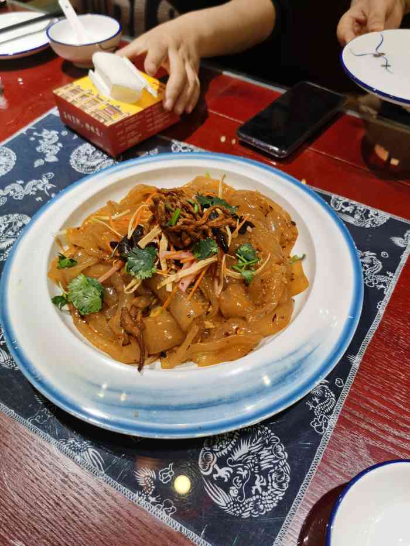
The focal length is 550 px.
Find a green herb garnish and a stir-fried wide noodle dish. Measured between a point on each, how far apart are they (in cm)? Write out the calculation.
Green herb garnish: at (85, 294), depth ≈ 48.0 cm
Stir-fried wide noodle dish: at (180, 274), depth ≈ 47.0 cm
Difference in the image plane ≈ 8.5 cm
Depth difference = 48.0 − 47.0 = 1.0 cm
Straight-line distance = √(difference in the image plane² + depth difference²) = √(8.5² + 1.0²) = 8.6 cm
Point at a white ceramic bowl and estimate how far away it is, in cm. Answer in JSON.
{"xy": [96, 31], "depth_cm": 84.7}
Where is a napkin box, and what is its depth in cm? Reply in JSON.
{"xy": [113, 114], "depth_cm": 64.2}
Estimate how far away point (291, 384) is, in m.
0.42
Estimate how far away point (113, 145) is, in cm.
65.2
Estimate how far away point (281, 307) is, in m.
0.48
